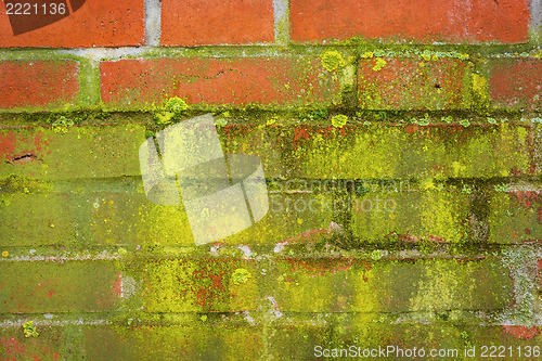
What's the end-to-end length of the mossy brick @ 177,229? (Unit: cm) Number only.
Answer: 24.7
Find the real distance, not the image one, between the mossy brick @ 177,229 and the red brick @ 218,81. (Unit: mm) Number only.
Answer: 146
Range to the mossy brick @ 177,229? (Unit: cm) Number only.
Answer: 34.2
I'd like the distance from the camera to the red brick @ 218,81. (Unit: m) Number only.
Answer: 0.330
